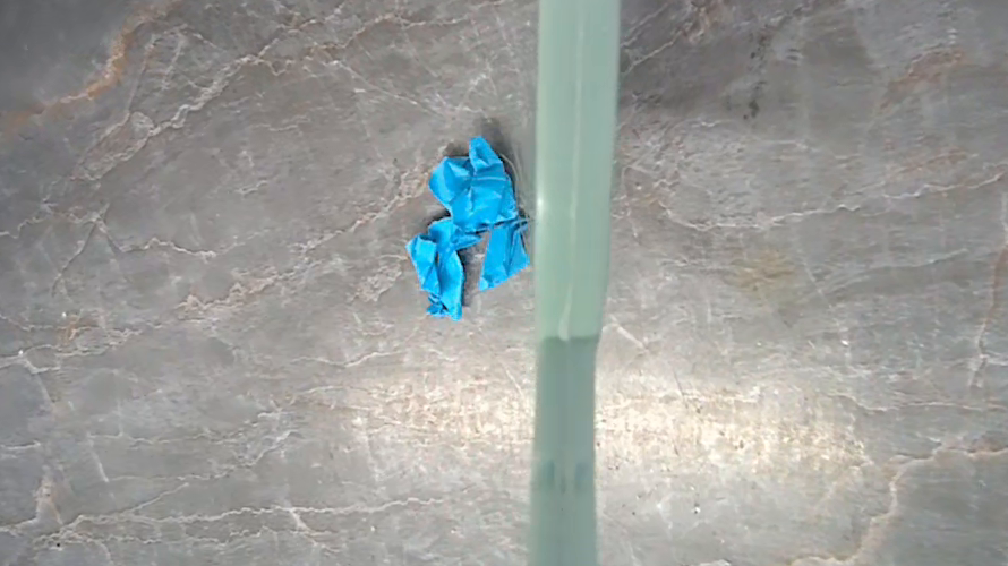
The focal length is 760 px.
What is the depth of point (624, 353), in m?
0.27
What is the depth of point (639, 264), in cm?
26.0
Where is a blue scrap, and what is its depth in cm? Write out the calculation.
Position in the image: (475, 189)
Endpoints: (415, 265), (514, 194)
Size in pixels = √((514 − 415)² + (265 − 194)²) = 122 px
Physical size ≈ 4.4 cm
Depth = focal length × physical size ÷ size in pixels = 760 × 4.4 ÷ 122 = 27.4 cm
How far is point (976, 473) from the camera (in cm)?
24.2
